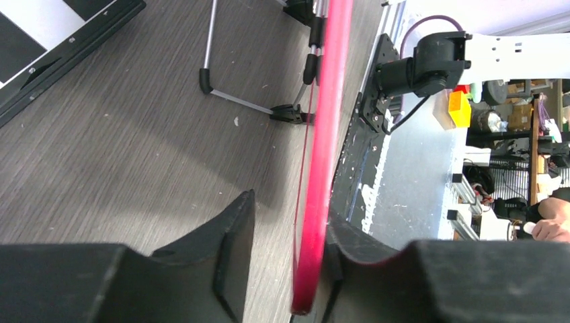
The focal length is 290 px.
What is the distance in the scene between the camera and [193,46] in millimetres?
297

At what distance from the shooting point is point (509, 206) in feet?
9.814

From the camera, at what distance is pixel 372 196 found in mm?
533

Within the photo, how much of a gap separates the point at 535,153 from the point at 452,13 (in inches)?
97.90

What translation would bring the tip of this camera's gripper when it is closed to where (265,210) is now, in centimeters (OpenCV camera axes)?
(-2.2, 4.0, 21.0)

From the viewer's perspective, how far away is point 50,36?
20.2 centimetres

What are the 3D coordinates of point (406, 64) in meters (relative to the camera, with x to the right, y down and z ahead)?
(0.211, -0.170, 0.500)

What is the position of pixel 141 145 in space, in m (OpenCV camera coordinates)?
(-0.129, -0.017, 0.260)

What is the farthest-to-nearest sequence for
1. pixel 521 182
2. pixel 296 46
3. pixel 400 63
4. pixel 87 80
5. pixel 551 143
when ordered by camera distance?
pixel 521 182, pixel 551 143, pixel 400 63, pixel 296 46, pixel 87 80

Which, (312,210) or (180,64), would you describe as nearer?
(312,210)

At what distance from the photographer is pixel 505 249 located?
0.034 m

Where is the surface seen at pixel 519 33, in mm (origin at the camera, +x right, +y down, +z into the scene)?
(596, -328, 728)

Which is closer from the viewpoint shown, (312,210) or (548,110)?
(312,210)

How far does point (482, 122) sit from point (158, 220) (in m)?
3.697

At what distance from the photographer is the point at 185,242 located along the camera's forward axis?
0.268 feet

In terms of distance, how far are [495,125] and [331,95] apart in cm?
386.0

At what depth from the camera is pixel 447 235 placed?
2.688 ft

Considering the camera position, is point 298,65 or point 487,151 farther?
point 487,151

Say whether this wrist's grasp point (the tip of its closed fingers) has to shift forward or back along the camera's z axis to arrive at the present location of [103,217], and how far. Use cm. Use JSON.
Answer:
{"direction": "forward", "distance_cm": 8.8}

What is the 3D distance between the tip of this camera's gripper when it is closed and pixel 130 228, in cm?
17.2

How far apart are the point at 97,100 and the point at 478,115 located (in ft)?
12.377

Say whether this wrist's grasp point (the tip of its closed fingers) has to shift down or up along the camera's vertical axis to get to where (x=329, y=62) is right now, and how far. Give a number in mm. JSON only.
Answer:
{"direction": "up", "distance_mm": 44}

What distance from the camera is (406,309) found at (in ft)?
0.133

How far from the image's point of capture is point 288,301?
0.382 meters

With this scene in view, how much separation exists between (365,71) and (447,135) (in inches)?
18.12

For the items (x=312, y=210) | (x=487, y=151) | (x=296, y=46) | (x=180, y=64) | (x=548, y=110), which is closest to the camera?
(x=312, y=210)
